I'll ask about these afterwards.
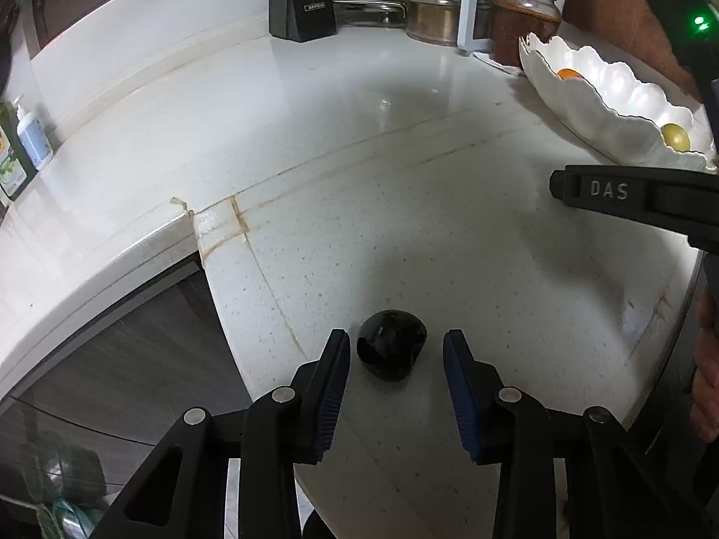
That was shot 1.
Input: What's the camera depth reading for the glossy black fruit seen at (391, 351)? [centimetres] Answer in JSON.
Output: {"value_cm": 11.1}
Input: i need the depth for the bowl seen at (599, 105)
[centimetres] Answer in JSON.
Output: {"value_cm": 18.5}
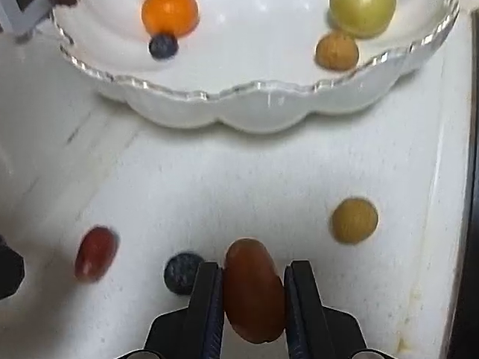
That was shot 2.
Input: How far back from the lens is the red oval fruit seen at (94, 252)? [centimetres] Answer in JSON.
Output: {"value_cm": 22.0}
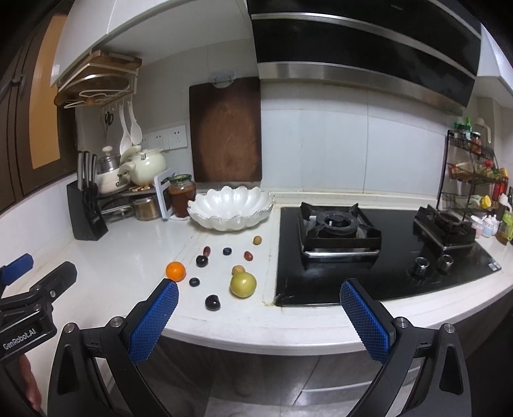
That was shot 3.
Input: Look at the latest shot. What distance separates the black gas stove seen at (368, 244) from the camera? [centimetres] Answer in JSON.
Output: {"value_cm": 42.1}
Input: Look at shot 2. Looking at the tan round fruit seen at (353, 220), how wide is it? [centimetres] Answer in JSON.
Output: {"value_cm": 2.6}
